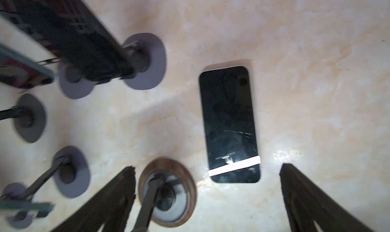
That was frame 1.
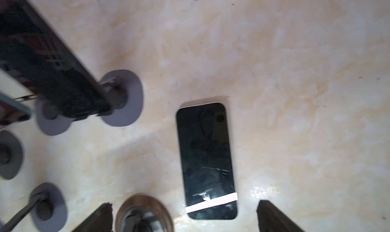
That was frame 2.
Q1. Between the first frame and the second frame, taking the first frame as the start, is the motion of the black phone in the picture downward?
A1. Yes.

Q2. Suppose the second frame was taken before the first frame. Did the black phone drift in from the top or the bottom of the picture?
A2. The bottom.

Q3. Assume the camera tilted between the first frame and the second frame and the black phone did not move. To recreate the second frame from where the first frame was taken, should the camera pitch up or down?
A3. Up.

